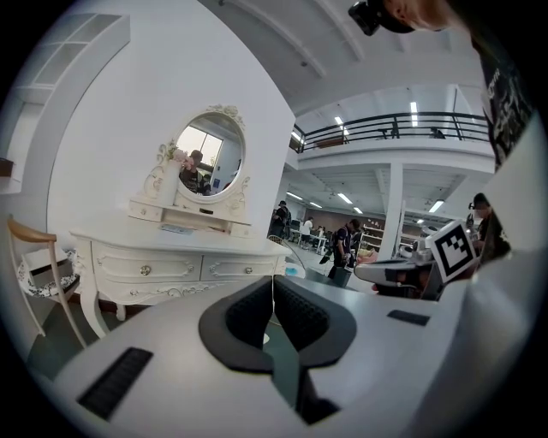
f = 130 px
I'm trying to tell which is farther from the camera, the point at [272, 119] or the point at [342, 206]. point at [342, 206]
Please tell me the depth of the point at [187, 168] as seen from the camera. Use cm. 68.6
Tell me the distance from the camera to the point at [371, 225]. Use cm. 492.9
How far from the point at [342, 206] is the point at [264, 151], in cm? 532.3
